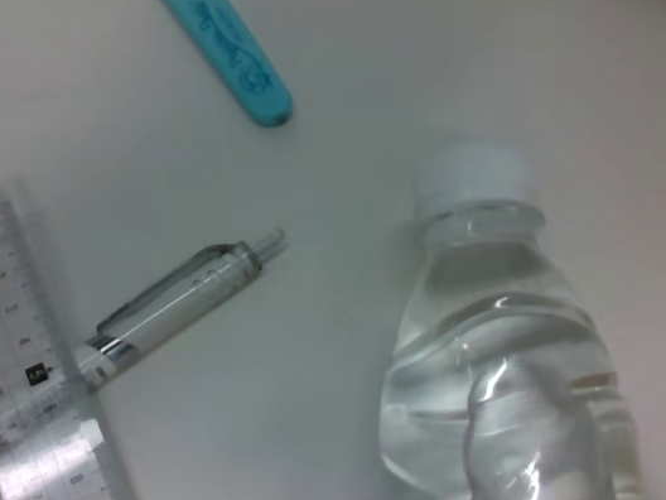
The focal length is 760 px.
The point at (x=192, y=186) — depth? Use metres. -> Approximately 0.238m.
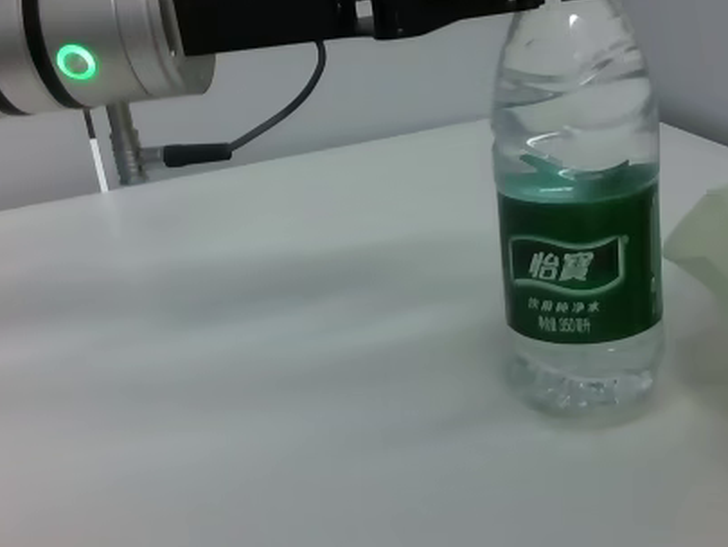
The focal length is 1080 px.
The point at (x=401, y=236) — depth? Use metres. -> Approximately 0.614m.
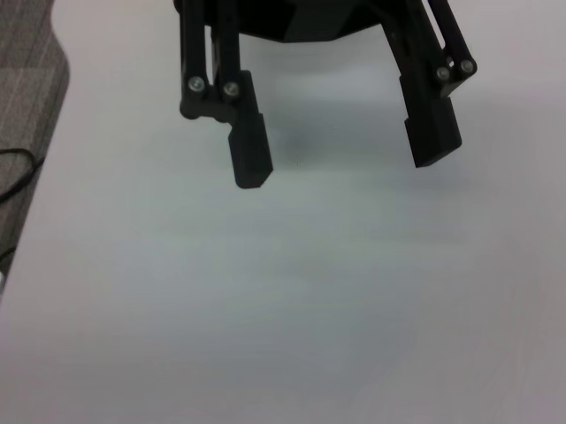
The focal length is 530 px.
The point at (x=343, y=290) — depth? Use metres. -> Approximately 0.224m.
